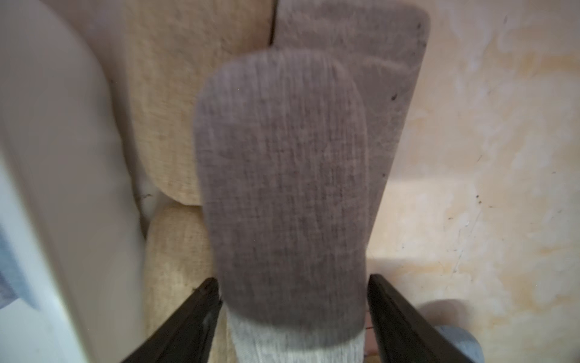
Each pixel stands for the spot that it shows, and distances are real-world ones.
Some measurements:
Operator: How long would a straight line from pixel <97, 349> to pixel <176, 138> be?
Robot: 8.9 centimeters.
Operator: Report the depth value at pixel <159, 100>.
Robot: 8.6 centimeters.
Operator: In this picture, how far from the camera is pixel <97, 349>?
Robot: 8.6 centimeters.
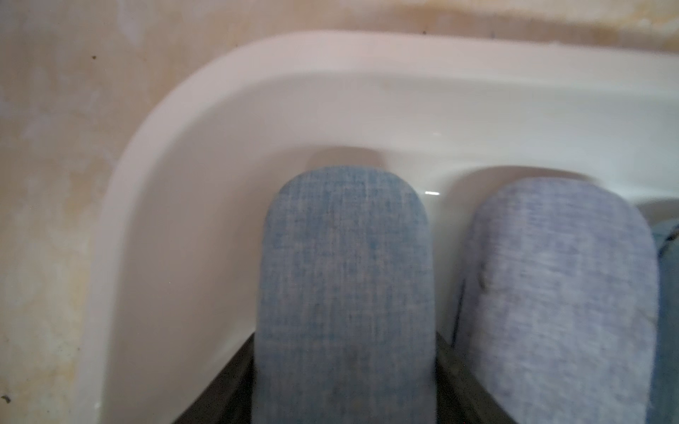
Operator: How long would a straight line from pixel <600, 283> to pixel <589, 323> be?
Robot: 1.2 centimeters.
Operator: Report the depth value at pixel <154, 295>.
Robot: 6.3 centimeters.
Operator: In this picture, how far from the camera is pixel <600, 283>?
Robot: 7.6 centimeters.
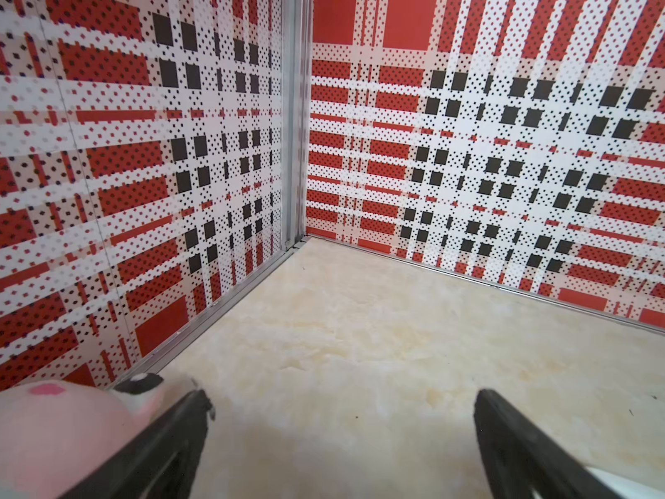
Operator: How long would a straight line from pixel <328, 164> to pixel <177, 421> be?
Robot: 48.0 centimeters.
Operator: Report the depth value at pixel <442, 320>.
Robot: 36.7 centimeters.
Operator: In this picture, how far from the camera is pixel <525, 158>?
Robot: 41.5 centimeters.
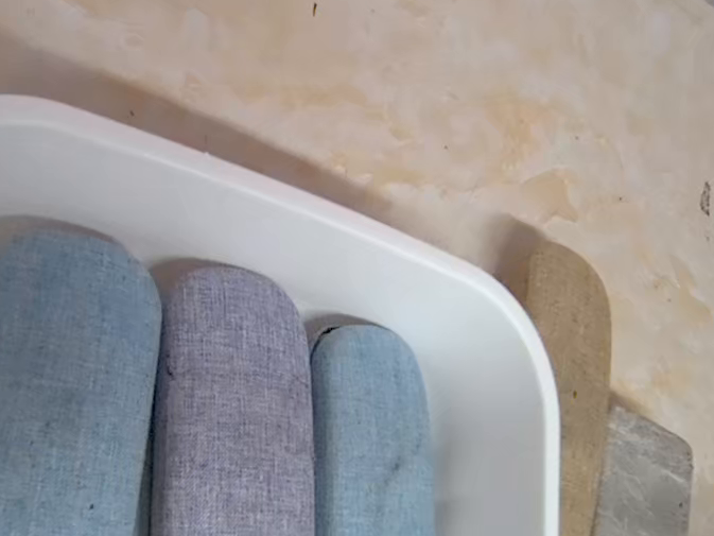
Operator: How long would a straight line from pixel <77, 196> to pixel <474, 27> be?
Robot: 27.5 centimeters.
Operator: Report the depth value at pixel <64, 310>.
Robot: 22.0 centimeters.
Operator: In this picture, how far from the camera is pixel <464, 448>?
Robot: 30.4 centimeters.
